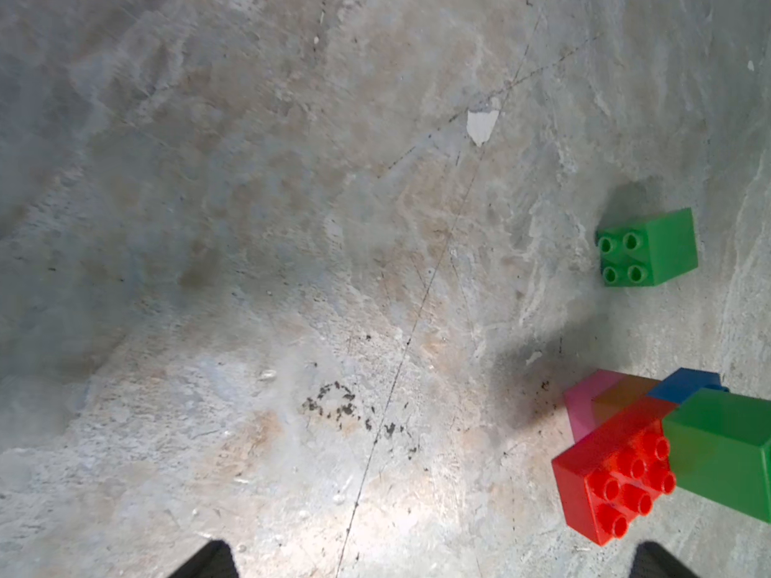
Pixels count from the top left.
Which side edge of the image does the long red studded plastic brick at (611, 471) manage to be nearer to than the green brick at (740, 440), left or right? Left.
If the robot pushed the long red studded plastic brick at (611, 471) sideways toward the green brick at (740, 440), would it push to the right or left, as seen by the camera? Right.
